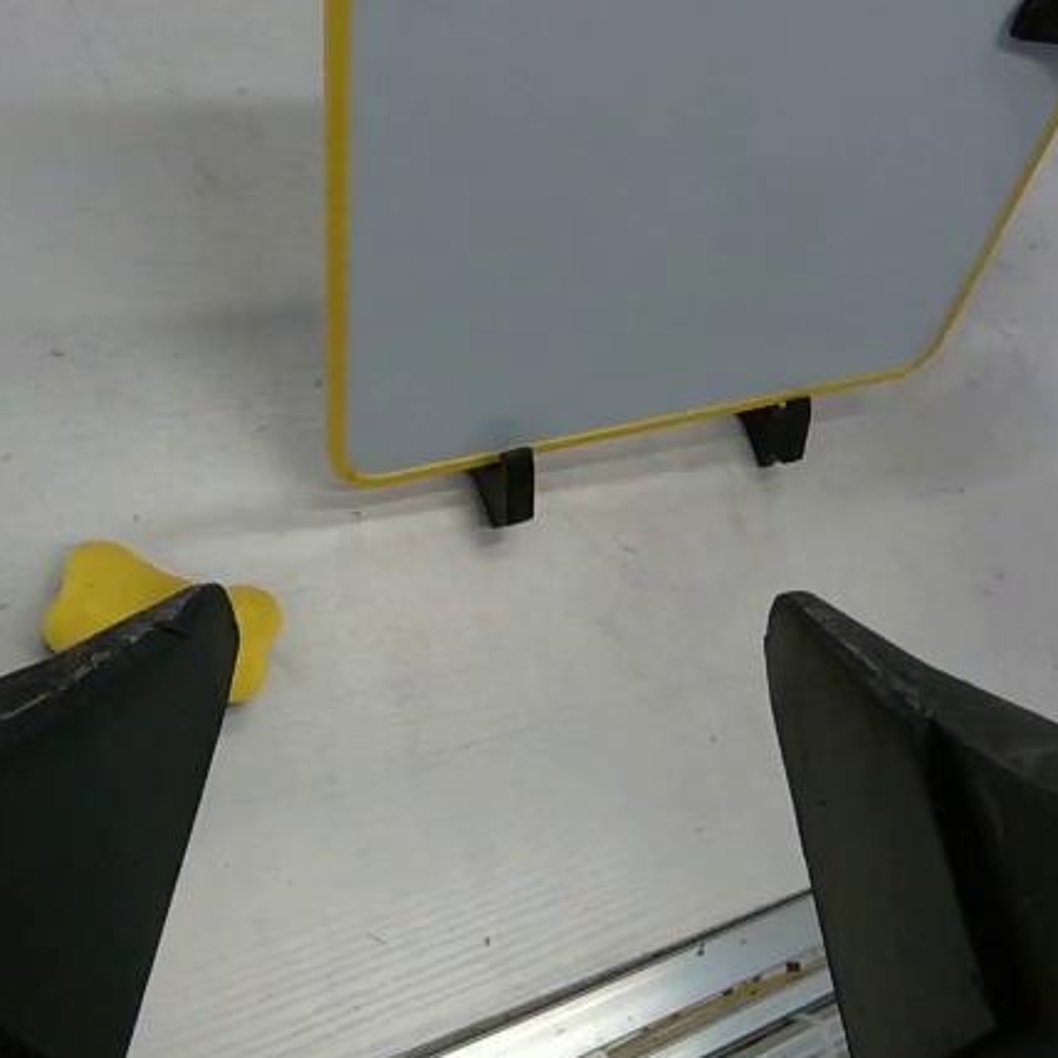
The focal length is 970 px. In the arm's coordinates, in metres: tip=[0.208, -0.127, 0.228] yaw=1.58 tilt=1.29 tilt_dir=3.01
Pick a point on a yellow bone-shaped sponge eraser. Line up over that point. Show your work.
Yellow bone-shaped sponge eraser: pixel (107, 584)
Where the gripper would land: (254, 759)
Error right in the picture ~ -0.056 m
Error up in the picture ~ 0.052 m
Picture right, in the arm's axes = (cos(yaw), sin(yaw)) = (cos(1.58), sin(1.58)) = (-0.009, 1.000)
Picture up, in the arm's axes = (-sin(yaw), cos(yaw)) = (-1.000, -0.009)
Move = error right * picture right + error up * picture up = -0.056 * (-0.009, 1.000) + 0.052 * (-1.000, -0.009) = (-0.051, -0.056) m
New position = tip + move = (0.208, -0.127) + (-0.051, -0.056) = (0.157, -0.183) m
Length of the move = sqrt((-0.051)**2 + (-0.056)**2) = 0.076 m
Already lined up (within 0.02 m)? 0.076 >= 0.02, so no
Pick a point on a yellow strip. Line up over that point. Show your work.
Yellow strip: pixel (342, 11)
Where the gripper would land: (254, 759)
Error right in the picture ~ -0.025 m (measured parallel to the ground, though from here the point appears right of the landing spot)
Error up in the picture ~ 0.155 m
Picture right, in the arm's axes = (cos(yaw), sin(yaw)) = (cos(1.58), sin(1.58)) = (-0.009, 1.000)
Picture up, in the arm's axes = (-sin(yaw), cos(yaw)) = (-1.000, -0.009)
Move = error right * picture right + error up * picture up = -0.025 * (-0.009, 1.000) + 0.155 * (-1.000, -0.009) = (-0.155, -0.026) m
New position = tip + move = (0.208, -0.127) + (-0.155, -0.026) = (0.053, -0.153) m
Length of the move = sqrt((-0.155)**2 + (-0.026)**2) = 0.157 m
Already lined up (within 0.02 m)? 0.157 >= 0.02, so no
